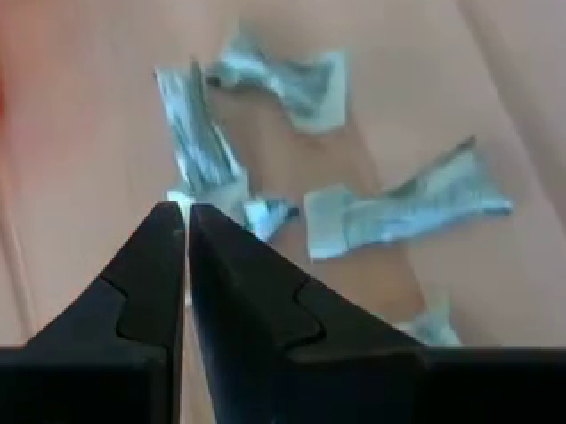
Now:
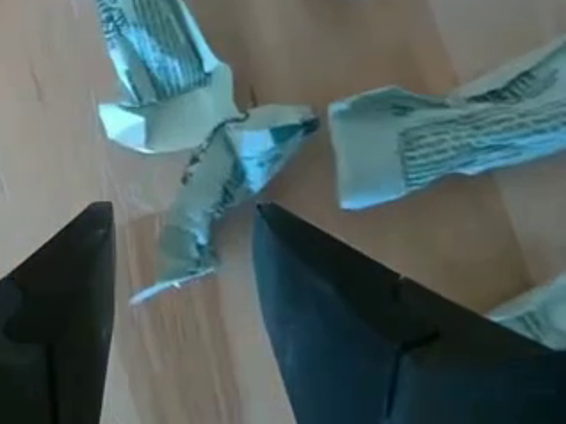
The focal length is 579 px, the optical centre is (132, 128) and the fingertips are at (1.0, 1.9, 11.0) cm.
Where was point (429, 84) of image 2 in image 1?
[363, 187]
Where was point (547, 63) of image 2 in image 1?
[423, 175]
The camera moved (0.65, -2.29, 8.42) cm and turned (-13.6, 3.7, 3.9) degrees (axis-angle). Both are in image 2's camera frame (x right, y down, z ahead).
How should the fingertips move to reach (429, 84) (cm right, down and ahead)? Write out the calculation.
In image 1: (363, 187)
Lens distortion: small
Corrected for the turn = (363, 187) rotated by (13.6, -3.7, -3.9) degrees = (321, 35)
Parallax in x = 321 - 429 = -108 px
Pixels from centre = 321 - 132 = 189 px
Depth = (focal length · move right - pixels from centre · move ahead) / parallax = (579 · 0.65 - 189 · 8.42) / (-108) = (376.35 - 1591.38) / (-108) = -1215.03 / (-108) = 11.3 cm
Right of the camera = (x - centre x) · depth / focal length = (429 - 132) · 11.3 / 579 = 5.8 cm
Down from the camera = (y - centre y) · depth / focal length = (84 - 128) · 11.3 / 579 = -0.9 cm
Offset = (right, down, depth) - fingertips = (5.8, -0.9, 11.3) - (1.0, 1.9, 11.0) = (4.8, -2.8, 0.3) cm
Is that point where the fingertips would close? no
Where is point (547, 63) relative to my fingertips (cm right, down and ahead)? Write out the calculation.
In image 1: (423, 175)
Lens distortion: small
Corrected for the turn = (423, 175) rotated by (13.6, -3.7, -3.9) degrees = (379, 19)
Parallax in x = 379 - 547 = -168 px
Pixels from centre = 379 - 132 = 247 px
Depth = (focal length · move right - pixels from centre · move ahead) / parallax = (579 · 0.65 - 247 · 8.42) / (-168) = (376.35 - 2079.74) / (-168) = -1703.39 / (-168) = 10.1 cm
Right of the camera = (x - centre x) · depth / focal length = (547 - 132) · 10.1 / 579 = 7.2 cm
Down from the camera = (y - centre y) · depth / focal length = (63 - 128) · 10.1 / 579 = -1.1 cm
Offset = (right, down, depth) - fingertips = (7.2, -1.1, 10.1) - (1.0, 1.9, 11.0) = (6.2, -3.0, -0.9) cm
Is that point where the fingertips would close? no
